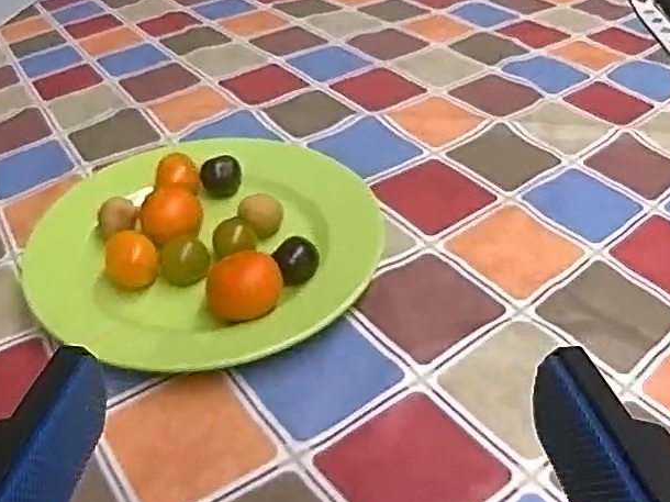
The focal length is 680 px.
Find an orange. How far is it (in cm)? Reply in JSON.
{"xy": [245, 283], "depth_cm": 34.1}
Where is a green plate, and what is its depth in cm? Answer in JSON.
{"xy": [159, 328], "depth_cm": 35.0}
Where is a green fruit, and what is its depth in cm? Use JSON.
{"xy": [185, 259], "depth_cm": 37.6}
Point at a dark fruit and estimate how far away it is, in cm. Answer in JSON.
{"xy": [294, 254], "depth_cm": 37.2}
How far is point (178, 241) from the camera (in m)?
0.38
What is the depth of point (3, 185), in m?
0.50
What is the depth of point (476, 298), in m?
0.37
